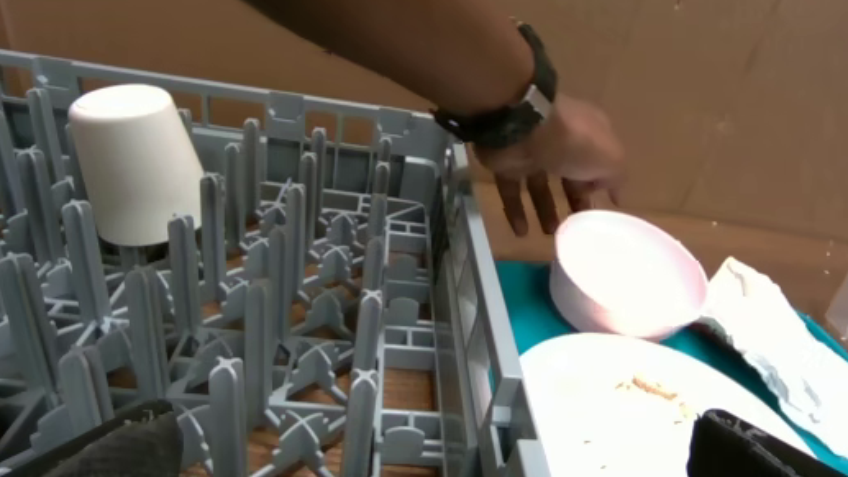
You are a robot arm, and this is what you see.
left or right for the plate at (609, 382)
right
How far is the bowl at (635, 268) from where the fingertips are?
approx. 32.0 centimeters
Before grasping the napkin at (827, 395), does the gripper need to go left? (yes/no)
no
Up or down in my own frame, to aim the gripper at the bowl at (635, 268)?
down
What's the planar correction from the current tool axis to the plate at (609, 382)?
right: 10.8 centimeters, then down: 15.2 centimeters
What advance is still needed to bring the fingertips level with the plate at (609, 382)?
approx. 18.9 centimeters
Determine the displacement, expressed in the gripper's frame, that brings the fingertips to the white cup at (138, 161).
left: 18.0 centimeters, then down: 2.4 centimeters, then forward: 23.7 centimeters
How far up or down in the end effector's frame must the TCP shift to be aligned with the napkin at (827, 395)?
down: 17.5 centimeters
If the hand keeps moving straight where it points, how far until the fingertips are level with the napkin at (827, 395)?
approx. 20.1 centimeters
